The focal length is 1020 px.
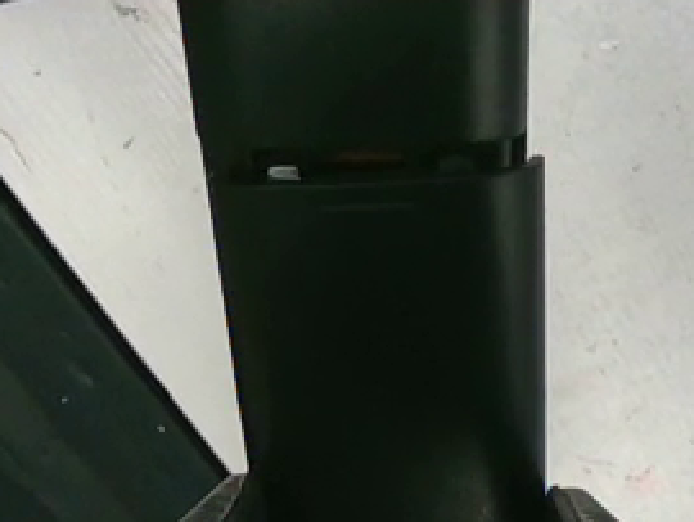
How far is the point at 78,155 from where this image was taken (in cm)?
32.8

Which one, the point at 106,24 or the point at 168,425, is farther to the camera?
the point at 168,425

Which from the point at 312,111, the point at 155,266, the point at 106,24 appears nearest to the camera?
the point at 312,111

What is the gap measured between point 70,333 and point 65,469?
54 millimetres

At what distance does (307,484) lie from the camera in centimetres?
13.9

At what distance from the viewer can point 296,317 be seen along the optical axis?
129 millimetres

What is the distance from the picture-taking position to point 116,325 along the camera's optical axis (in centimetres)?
34.7

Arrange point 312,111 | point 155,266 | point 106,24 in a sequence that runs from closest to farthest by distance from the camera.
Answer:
point 312,111 < point 106,24 < point 155,266

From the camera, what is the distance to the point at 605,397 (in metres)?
0.34

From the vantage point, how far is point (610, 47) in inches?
11.77

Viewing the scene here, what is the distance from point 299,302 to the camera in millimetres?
129

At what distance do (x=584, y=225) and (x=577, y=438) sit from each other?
0.08 meters

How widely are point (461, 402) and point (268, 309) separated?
0.03 metres

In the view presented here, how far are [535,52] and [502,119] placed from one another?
191 millimetres

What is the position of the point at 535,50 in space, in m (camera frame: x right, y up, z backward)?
(0.056, 0.061, -0.301)

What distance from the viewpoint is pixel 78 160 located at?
0.33m

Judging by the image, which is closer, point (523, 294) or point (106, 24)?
point (523, 294)

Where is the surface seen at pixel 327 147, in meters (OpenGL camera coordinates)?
(-0.002, 0.013, -0.121)

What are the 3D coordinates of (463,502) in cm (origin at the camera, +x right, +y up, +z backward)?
(1.6, -3.3, -13.6)

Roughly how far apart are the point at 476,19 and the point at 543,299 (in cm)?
3.9

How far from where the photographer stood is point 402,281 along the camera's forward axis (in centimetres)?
12.6

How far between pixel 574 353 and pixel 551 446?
0.119 feet
